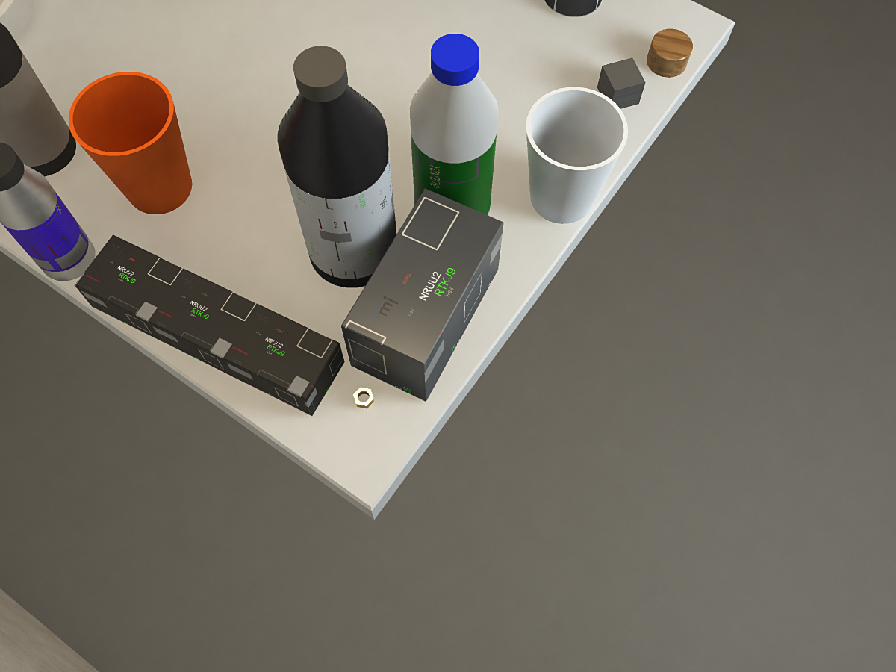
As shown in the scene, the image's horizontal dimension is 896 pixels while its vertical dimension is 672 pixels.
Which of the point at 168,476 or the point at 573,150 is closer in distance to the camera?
the point at 573,150

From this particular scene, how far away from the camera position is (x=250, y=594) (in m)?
1.32

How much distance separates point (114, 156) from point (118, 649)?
36.04 inches

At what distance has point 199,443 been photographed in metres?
1.41

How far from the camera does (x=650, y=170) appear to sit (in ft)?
5.34

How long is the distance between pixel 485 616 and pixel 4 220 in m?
0.93

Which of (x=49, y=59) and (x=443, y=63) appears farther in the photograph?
(x=49, y=59)

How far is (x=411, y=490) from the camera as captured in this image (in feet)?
4.54

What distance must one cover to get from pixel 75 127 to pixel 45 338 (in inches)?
37.76

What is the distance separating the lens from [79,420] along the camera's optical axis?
4.679 ft

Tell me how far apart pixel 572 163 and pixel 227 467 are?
2.904 feet

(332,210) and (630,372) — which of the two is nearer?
(332,210)

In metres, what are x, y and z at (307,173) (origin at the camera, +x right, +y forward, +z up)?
(-0.087, 0.550, 0.101)

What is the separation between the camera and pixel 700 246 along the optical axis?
1563 mm

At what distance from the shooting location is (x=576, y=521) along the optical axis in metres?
1.36

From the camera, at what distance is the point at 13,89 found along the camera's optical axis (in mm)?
640

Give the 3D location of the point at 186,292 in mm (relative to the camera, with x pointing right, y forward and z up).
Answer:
(-188, 640, 31)

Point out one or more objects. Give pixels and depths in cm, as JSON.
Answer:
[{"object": "block", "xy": [622, 83], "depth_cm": 73.0}, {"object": "cup", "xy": [129, 125], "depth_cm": 68.7}]
